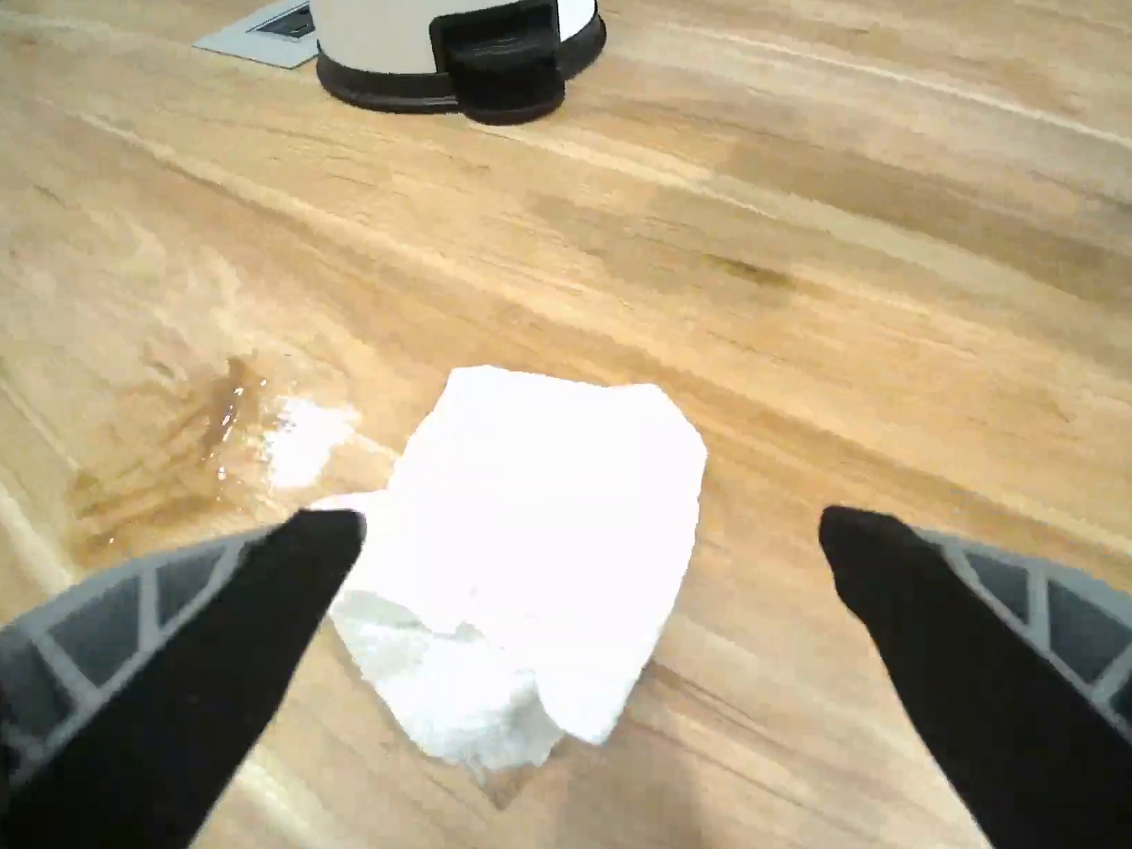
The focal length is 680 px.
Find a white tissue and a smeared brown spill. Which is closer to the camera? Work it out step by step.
White tissue: at (504, 601), depth ≈ 15.9 cm
Smeared brown spill: at (176, 476), depth ≈ 20.7 cm
Compare the depths: 15.9 < 20.7
Closer: white tissue
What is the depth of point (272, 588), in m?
0.084
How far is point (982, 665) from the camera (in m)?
0.071
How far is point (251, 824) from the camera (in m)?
0.140
